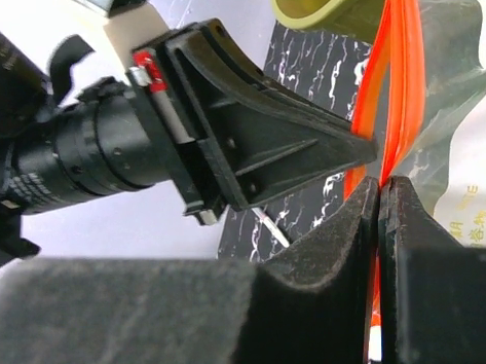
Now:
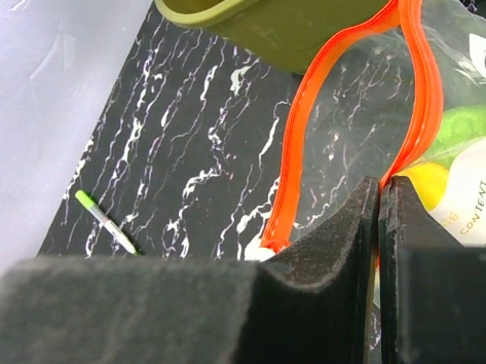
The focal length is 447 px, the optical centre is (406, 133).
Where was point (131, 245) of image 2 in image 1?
[285, 239]
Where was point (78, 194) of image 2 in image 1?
hidden
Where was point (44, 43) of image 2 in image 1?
hidden
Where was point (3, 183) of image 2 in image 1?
hidden
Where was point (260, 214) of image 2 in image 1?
hidden
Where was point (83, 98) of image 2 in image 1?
hidden
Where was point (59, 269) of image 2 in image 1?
on the gripper
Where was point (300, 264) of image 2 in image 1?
on the gripper
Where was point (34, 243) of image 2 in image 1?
[216, 235]
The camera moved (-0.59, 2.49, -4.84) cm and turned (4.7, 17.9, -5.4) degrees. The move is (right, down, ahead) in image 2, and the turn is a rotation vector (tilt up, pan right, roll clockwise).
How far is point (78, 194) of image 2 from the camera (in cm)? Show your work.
Match in image 1: hidden, so can't triangulate
Estimated depth ≈ 62.7 cm
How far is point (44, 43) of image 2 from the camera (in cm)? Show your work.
Match in image 1: hidden, so can't triangulate
Estimated depth ≈ 63.3 cm
